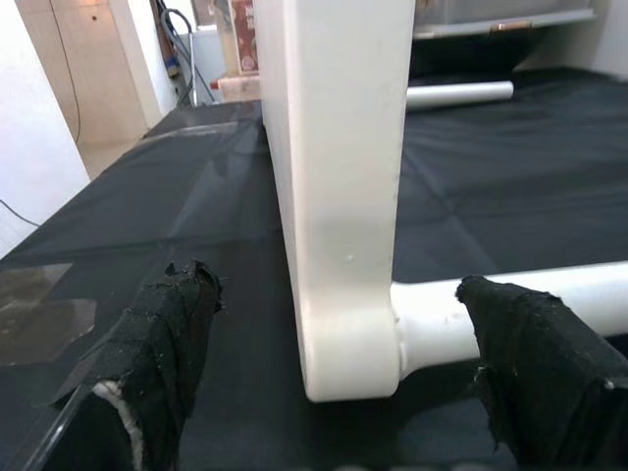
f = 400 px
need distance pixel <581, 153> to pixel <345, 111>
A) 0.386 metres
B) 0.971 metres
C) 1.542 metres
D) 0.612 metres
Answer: A)
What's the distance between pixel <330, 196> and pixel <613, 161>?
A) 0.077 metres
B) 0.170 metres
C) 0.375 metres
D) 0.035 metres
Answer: C)
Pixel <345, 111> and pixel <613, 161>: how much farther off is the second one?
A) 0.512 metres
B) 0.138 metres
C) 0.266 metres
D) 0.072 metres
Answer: C)
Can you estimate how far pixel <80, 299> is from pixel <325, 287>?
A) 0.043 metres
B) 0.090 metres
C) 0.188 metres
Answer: C)
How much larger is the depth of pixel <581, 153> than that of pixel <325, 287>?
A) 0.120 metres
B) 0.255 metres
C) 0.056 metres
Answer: B)
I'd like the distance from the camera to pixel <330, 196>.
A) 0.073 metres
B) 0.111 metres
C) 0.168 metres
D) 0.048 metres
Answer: B)
